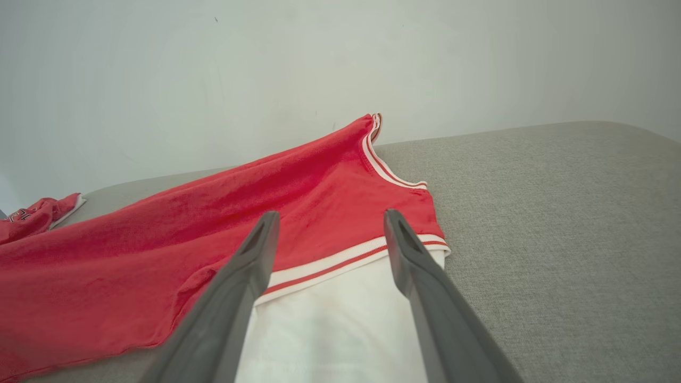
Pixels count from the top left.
Weighing pixel [198, 69] against pixel [149, 338] for camera distance, the nearer is pixel [149, 338].
The camera is separated from pixel [132, 13] by 51 cm.
Between pixel [193, 48] and pixel [484, 285], the nearer to the camera turns out to be pixel [484, 285].
The difference in camera distance, pixel [609, 86] minus pixel [232, 296], is 40 cm.
From pixel [198, 69] to pixel [232, 296] it is 65 cm.
